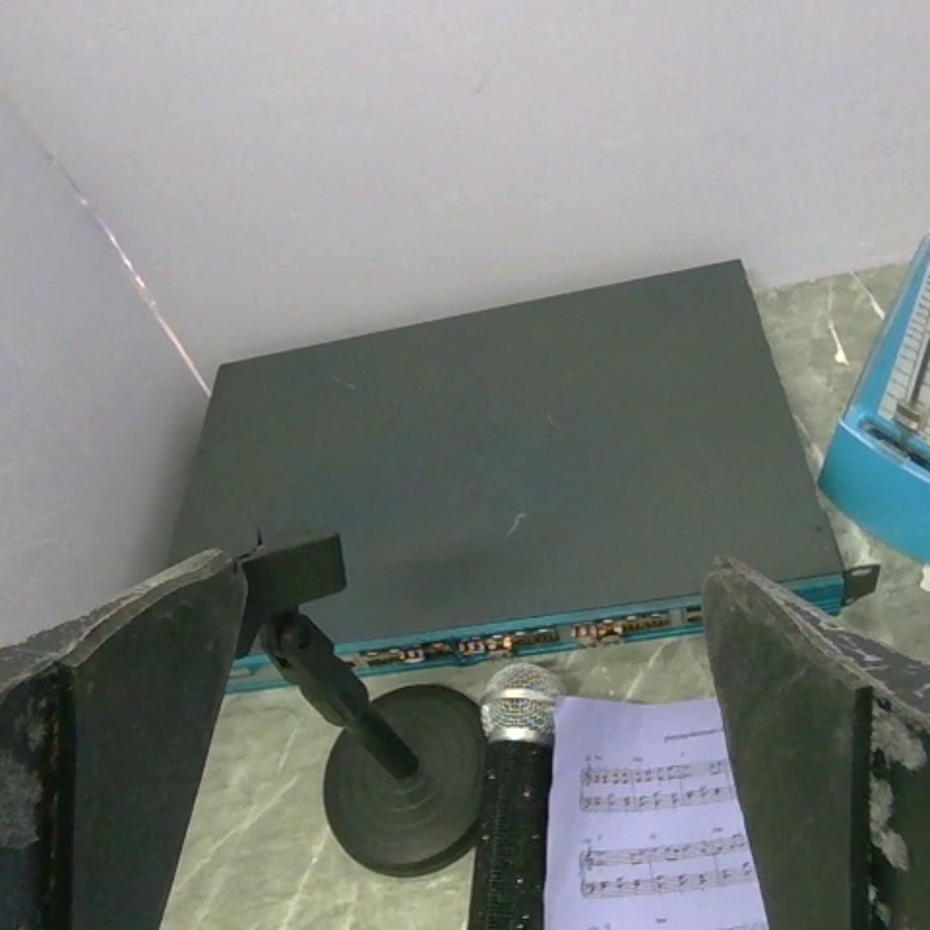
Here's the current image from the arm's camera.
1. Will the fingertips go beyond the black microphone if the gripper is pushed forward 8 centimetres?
yep
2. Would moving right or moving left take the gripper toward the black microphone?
right
